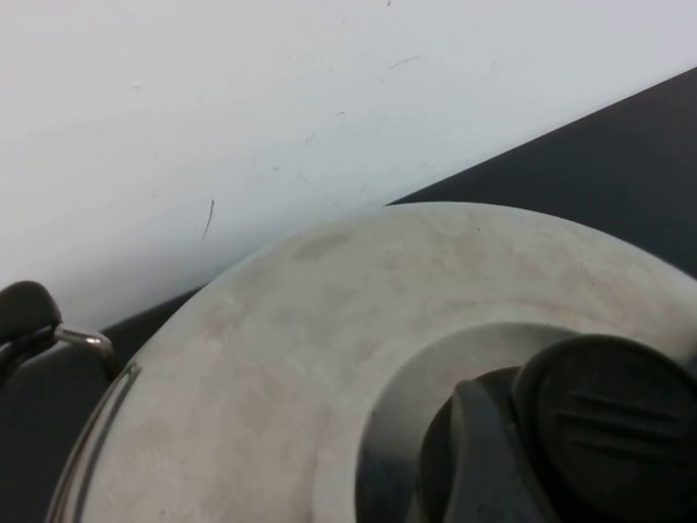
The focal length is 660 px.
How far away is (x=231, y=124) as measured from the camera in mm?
337

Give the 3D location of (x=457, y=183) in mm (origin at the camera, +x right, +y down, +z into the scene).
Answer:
(79, -61, 460)

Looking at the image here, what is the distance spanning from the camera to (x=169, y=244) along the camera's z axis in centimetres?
36.7

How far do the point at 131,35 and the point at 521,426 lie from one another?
0.810 ft

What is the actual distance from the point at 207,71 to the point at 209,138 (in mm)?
37

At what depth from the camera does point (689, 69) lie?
1.806 ft

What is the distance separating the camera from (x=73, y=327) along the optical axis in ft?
1.192

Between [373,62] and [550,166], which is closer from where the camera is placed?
[373,62]

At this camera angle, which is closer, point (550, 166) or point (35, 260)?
point (35, 260)

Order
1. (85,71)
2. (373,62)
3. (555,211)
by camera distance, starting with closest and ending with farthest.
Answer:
(85,71) → (373,62) → (555,211)

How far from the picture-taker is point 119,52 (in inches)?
11.15

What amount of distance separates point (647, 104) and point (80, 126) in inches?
16.91

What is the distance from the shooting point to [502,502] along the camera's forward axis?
76mm

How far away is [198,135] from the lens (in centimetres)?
33.1

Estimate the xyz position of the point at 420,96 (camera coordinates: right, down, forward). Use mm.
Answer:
(46, -105, 398)

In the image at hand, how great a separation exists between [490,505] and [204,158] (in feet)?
0.963

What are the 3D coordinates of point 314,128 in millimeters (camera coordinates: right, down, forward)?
(-17, -80, 368)

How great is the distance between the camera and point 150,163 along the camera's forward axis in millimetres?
327

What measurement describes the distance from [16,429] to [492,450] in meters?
0.319

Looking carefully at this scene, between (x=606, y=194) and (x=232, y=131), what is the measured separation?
26.5 centimetres

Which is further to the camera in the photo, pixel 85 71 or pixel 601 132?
pixel 601 132

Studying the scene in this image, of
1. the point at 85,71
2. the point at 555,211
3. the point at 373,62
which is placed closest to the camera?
the point at 85,71

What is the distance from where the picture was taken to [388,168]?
424 millimetres
